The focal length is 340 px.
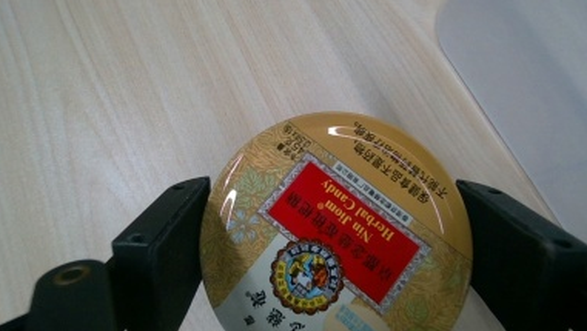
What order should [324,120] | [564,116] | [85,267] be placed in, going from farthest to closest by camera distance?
[564,116] > [324,120] > [85,267]

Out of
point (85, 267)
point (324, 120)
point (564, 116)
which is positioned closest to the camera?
point (85, 267)

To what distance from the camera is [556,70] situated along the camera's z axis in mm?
150

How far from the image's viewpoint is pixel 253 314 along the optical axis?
77mm

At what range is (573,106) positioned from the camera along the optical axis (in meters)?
0.146

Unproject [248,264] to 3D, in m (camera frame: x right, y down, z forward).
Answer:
(-0.010, 0.023, 0.079)

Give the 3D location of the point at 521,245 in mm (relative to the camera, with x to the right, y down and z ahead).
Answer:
(47, 17, 68)

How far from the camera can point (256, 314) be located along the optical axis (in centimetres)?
7.7

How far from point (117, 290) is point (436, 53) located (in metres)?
0.154

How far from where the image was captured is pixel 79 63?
154 mm

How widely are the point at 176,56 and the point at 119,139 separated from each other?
0.149 feet

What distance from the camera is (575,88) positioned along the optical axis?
0.148 metres

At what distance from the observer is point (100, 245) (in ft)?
0.433

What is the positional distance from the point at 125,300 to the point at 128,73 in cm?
11.8

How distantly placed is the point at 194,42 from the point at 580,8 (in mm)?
183

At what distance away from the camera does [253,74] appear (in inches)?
5.97

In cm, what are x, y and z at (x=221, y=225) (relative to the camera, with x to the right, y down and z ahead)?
(-1.8, 1.5, 8.1)

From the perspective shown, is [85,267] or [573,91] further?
[573,91]

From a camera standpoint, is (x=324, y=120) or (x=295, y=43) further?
(x=295, y=43)

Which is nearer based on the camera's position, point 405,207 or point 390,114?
point 405,207

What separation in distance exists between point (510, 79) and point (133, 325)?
170 millimetres

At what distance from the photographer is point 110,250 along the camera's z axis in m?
0.131

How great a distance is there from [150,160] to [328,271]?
9.7cm
